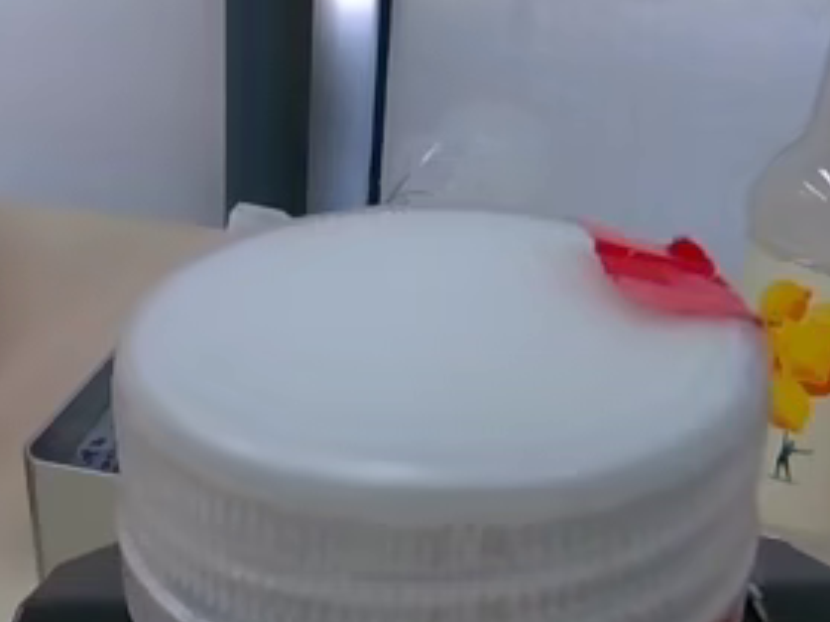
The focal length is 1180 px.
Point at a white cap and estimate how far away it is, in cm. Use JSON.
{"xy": [432, 406], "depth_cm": 5.8}
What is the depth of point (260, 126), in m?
0.74
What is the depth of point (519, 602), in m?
0.06
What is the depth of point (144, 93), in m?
0.78
